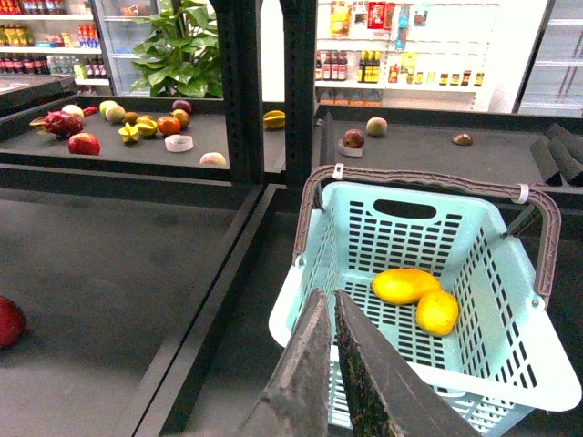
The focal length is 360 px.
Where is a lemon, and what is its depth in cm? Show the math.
Location: (395, 286)
Endpoints: (373, 289), (438, 281)
Apparent size = sqrt((438 - 373)^2 + (289 - 281)^2) = 65 px
True size: about 11.5 cm
Depth = focal length * true size / apparent size = 360 * 11.5 / 65 = 63.7 cm
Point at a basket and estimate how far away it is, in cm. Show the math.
Location: (501, 366)
Endpoints: (285, 281), (548, 316)
Apparent size = sqrt((548 - 285)^2 + (316 - 281)^2) = 265 px
True size: about 29.1 cm
Depth = focal length * true size / apparent size = 360 * 29.1 / 265 = 39.5 cm
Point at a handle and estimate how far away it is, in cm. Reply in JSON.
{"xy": [539, 199], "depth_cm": 39.5}
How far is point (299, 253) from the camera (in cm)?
45.5
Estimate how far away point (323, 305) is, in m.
0.09
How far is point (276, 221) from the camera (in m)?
0.90
